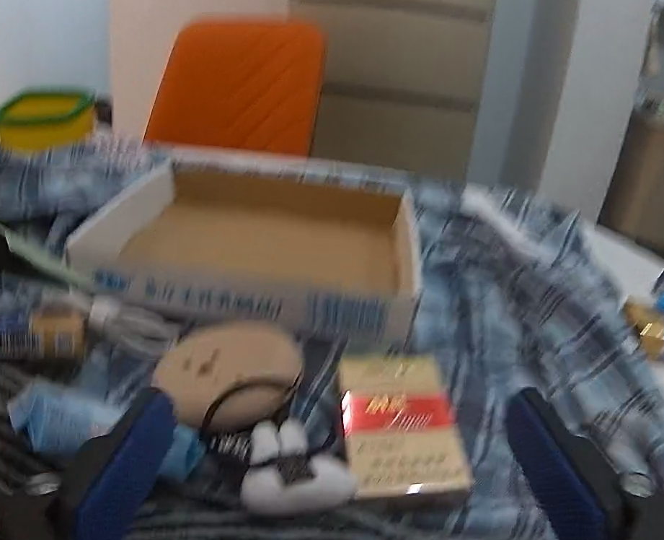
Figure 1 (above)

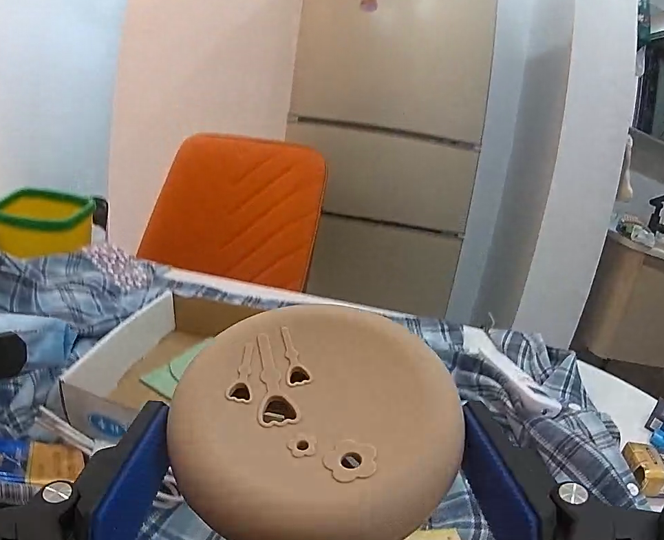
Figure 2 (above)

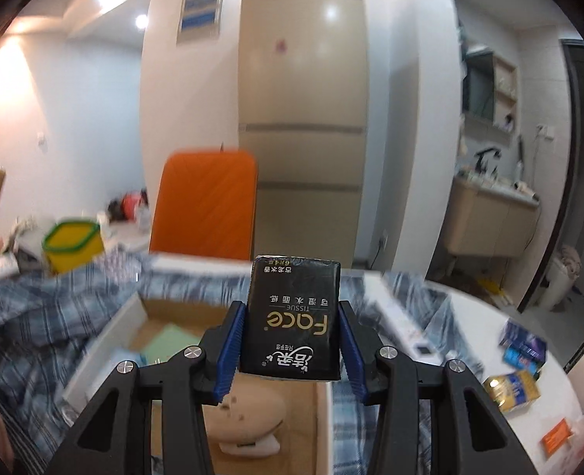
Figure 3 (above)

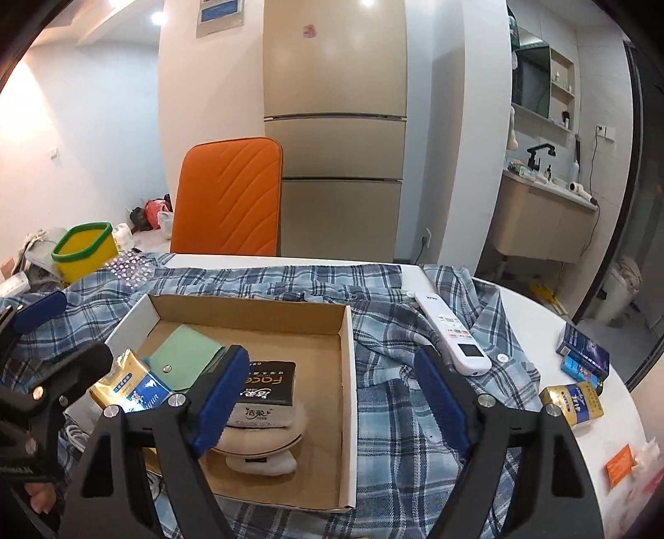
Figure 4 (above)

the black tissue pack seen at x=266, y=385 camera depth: 0.151 metres
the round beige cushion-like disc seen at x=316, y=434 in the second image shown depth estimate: 0.098 metres
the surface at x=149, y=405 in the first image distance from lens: 0.091 metres
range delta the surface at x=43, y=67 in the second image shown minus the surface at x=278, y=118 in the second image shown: 0.692 metres
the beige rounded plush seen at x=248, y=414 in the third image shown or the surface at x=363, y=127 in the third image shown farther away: The surface at x=363, y=127 in the third image shown
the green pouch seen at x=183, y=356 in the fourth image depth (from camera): 0.216 metres
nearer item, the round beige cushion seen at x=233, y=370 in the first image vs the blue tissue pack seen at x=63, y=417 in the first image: The blue tissue pack
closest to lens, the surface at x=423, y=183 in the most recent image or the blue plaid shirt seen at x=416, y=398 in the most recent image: The blue plaid shirt seen at x=416, y=398 in the most recent image
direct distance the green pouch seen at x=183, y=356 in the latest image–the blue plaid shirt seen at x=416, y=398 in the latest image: 0.223 metres
